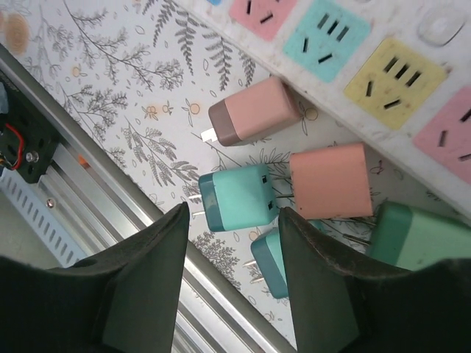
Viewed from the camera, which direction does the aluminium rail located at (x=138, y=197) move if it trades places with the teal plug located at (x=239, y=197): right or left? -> right
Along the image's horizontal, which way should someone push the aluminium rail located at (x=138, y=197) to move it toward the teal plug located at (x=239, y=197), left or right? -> right
